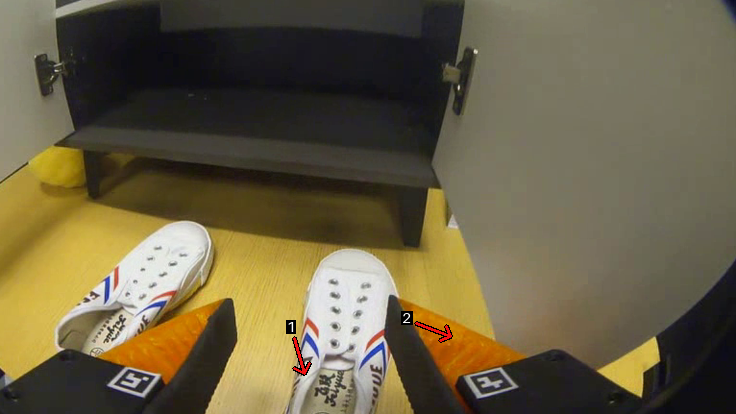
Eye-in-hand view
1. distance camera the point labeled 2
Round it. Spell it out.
Twelve centimetres
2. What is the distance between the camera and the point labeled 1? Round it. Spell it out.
Nineteen centimetres
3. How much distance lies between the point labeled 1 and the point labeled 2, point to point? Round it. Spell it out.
Thirteen centimetres
